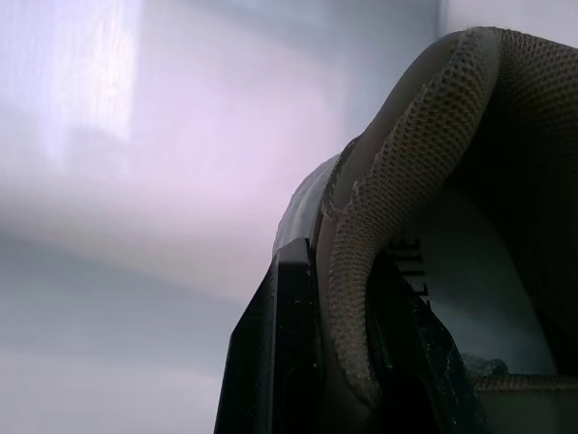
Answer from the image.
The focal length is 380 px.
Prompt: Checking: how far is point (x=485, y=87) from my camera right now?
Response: 2.4 inches

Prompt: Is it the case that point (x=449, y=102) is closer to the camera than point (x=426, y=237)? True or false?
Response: True

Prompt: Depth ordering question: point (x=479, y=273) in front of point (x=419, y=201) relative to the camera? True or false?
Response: False

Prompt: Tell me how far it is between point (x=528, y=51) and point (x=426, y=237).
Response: 2.2 inches

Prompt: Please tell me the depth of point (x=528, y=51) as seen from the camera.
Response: 2.7 inches

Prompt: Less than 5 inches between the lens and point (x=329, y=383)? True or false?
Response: True

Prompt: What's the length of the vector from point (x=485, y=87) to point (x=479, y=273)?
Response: 2.5 inches

